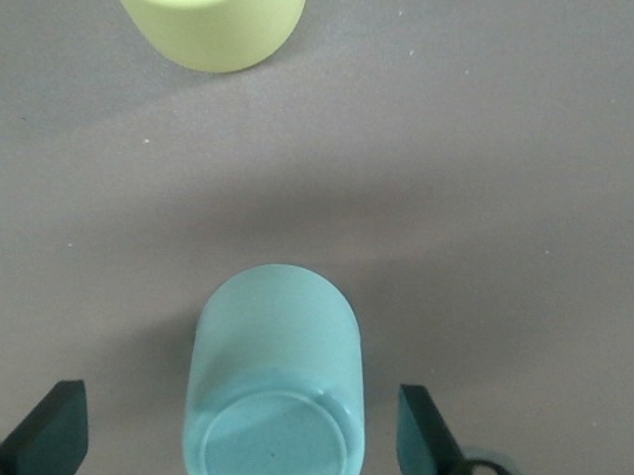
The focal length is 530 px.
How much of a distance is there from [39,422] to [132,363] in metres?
0.121

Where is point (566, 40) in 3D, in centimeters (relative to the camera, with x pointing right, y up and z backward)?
(10.5, 8.3, -22.4)

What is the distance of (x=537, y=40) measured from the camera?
0.731ft

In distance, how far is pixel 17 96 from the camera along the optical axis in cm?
21.4

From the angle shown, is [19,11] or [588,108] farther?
[588,108]

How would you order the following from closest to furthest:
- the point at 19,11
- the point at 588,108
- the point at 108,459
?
the point at 19,11
the point at 588,108
the point at 108,459

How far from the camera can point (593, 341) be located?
0.830 feet

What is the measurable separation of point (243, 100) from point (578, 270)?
0.167 metres

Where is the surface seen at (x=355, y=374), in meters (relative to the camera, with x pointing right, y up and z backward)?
(0.013, -0.047, -0.188)

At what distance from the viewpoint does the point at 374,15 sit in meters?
0.217

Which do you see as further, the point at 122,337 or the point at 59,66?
the point at 122,337

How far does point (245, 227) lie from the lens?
0.762ft

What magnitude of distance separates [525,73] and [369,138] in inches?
2.81

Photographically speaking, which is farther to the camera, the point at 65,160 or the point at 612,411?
the point at 612,411

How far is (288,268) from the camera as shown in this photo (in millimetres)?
233

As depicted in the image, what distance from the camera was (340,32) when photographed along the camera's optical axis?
0.713ft

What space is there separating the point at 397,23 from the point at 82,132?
0.141 m

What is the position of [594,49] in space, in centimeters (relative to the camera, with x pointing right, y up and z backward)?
(11.7, 7.9, -22.5)

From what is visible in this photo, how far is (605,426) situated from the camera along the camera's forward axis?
10.33 inches

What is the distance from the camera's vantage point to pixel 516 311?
24.8 centimetres

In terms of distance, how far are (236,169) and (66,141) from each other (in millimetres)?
74

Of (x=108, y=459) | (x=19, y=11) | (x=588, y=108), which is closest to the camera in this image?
(x=19, y=11)

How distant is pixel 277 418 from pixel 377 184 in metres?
0.113
